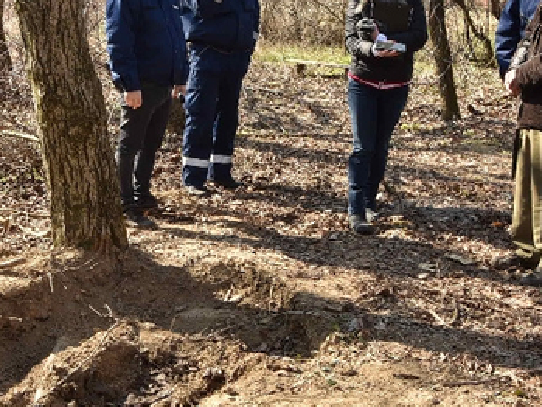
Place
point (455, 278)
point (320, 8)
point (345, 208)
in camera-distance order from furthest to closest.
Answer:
point (320, 8) → point (345, 208) → point (455, 278)

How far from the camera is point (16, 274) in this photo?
15.3 feet

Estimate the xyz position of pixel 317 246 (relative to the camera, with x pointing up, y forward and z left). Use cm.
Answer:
(-27, 577, -29)

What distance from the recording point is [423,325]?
4.58 m

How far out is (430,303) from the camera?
487 centimetres

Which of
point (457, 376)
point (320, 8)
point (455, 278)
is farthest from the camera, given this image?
point (320, 8)

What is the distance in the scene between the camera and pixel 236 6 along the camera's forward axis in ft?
21.5

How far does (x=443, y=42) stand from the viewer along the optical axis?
10512 mm

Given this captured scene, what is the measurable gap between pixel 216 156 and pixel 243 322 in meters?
2.72

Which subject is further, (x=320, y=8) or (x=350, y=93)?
(x=320, y=8)

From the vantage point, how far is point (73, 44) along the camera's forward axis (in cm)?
457

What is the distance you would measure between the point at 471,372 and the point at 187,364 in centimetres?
131

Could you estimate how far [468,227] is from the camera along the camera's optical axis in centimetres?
638

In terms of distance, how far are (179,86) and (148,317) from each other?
2.08 meters

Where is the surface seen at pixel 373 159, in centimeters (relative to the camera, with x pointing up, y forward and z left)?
(31, 623, -70)

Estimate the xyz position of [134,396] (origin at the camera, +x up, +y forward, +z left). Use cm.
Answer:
(-89, 408, 63)

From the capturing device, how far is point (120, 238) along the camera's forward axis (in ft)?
16.5

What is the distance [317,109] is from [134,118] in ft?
18.8

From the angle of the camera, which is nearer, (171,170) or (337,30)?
(171,170)

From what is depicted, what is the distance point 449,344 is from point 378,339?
336 millimetres

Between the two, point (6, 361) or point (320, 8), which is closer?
point (6, 361)

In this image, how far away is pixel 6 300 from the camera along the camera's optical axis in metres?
4.46

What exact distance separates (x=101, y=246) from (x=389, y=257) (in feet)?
5.98
